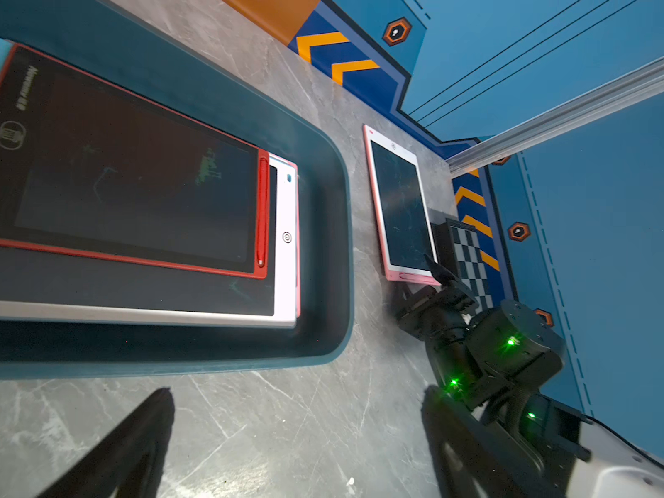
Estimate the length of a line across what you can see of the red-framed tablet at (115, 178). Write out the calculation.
Actual size ~ 14.3 cm
Endpoints: (105, 257), (127, 91)
Size in pixels = sqrt((127 - 105)**2 + (257 - 91)**2) = 167 px
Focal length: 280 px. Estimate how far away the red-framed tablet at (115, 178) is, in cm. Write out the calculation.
Distance from the camera = focal length * actual size / size in pixels = 280 * 14.3 / 167 = 24.0 cm
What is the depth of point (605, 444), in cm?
25.6
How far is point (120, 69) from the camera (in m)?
0.258
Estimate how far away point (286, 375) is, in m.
0.320
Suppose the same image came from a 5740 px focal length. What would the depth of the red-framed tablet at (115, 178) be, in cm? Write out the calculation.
Distance from the camera = focal length * actual size / size in pixels = 5740 * 14.3 / 167 = 491.5 cm
